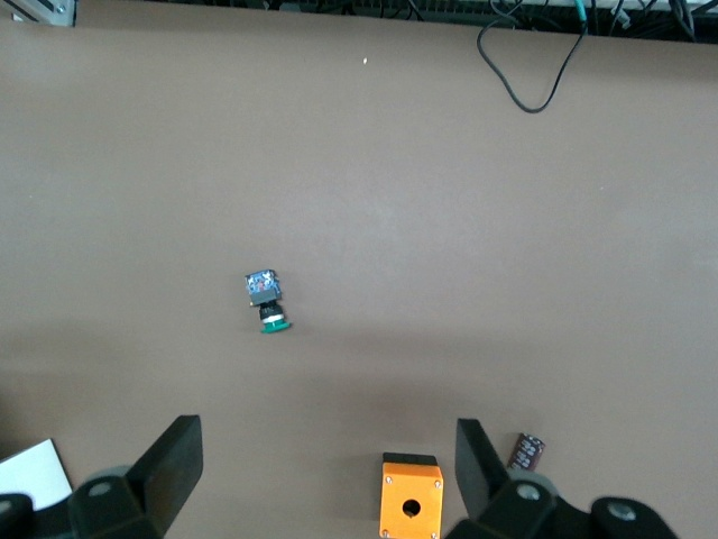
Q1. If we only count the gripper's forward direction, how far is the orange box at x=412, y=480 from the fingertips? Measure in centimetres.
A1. 32.7 centimetres

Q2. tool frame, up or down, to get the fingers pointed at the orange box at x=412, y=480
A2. down

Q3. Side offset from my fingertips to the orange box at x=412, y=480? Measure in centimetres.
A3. 7.4 centimetres to the right

